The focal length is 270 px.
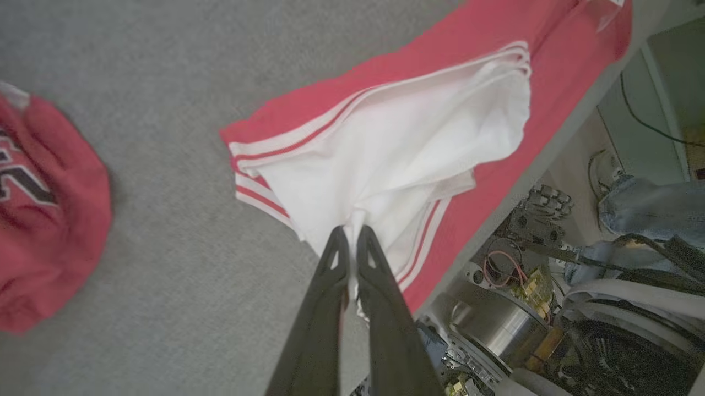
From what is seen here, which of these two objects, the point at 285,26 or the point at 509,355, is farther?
the point at 509,355

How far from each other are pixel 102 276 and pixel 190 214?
0.059 metres

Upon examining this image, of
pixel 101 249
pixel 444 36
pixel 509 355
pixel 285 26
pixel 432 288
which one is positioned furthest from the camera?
pixel 509 355

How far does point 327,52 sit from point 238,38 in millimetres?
55

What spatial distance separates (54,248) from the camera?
0.112 meters

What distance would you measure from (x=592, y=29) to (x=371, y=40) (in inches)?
9.94

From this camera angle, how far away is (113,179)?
145mm

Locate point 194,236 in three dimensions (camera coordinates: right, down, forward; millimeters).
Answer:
(-96, 16, 161)

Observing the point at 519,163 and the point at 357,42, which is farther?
the point at 519,163

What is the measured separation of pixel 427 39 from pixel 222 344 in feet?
0.856

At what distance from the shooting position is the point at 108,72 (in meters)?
0.140

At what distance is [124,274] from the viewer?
15.1 centimetres

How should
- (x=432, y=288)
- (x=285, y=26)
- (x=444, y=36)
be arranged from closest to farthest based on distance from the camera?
(x=285, y=26), (x=444, y=36), (x=432, y=288)

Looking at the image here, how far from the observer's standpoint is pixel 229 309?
174 millimetres

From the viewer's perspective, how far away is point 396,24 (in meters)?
0.191

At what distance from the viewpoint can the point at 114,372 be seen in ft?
0.508

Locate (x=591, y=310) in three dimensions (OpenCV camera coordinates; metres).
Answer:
(0.287, 0.121, 0.311)

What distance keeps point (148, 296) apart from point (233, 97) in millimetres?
130

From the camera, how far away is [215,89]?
15.8 centimetres

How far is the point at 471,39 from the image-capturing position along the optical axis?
0.678ft

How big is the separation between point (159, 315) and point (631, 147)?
1.339 metres

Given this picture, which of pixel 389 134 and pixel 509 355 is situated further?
pixel 509 355

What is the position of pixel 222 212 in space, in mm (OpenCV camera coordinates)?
(-80, 1, 165)
